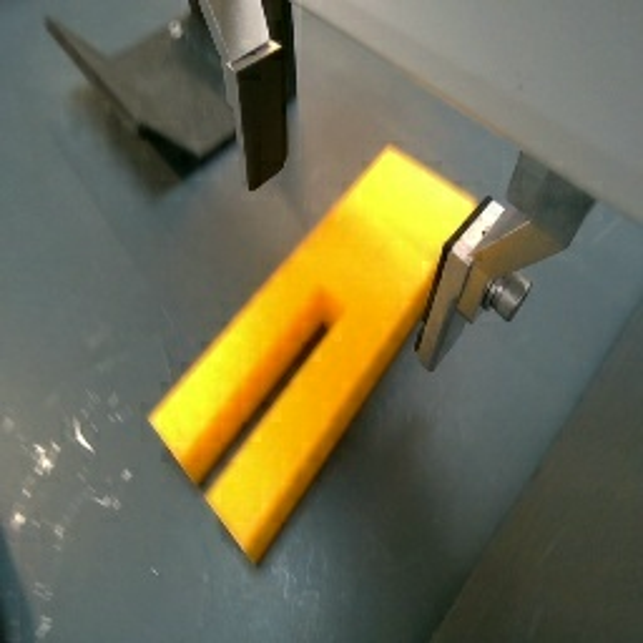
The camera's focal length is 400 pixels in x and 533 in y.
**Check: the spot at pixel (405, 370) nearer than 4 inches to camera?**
nope

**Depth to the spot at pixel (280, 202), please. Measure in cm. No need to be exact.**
~22 centimetres

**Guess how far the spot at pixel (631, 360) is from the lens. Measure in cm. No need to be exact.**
~15 centimetres

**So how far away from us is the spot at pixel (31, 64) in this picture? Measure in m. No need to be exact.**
~0.29 metres

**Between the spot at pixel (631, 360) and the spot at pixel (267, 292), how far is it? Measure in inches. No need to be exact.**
~6 inches

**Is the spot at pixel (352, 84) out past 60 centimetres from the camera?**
nope

